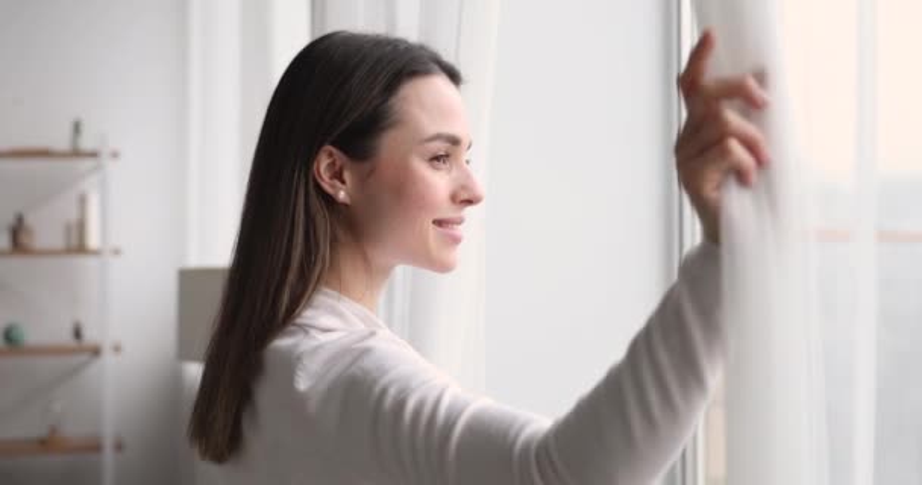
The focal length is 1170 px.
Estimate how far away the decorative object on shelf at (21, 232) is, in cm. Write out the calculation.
Edge pixels: (20, 212), (23, 252)
Actual span ≈ 18.4 cm
Span in the image = √((23 - 20)² + (252 - 212)²) = 40 px
Distance from the camera = focal length × actual span / span in the image = 1170 × 18.4 / 40 = 538.2 cm
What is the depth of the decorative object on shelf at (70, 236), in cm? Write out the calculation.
Edge pixels: (71, 220), (71, 249)
Actual span ≈ 13.7 cm
Span in the image = 249 - 220 = 29 px
Distance from the camera = focal length × actual span / span in the image = 1170 × 13.7 / 29 = 552.7 cm
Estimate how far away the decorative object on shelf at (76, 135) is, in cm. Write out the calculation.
Edge pixels: (77, 117), (75, 152)
Actual span ≈ 15.7 cm
Span in the image = √((77 - 75)² + (152 - 117)²) = 35 px
Distance from the camera = focal length × actual span / span in the image = 1170 × 15.7 / 35 = 524.8 cm
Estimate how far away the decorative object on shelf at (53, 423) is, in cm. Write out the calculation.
Edge pixels: (58, 401), (52, 446)
Actual span ≈ 21.2 cm
Span in the image = √((58 - 52)² + (446 - 401)²) = 45 px
Distance from the camera = focal length × actual span / span in the image = 1170 × 21.2 / 45 = 551.2 cm
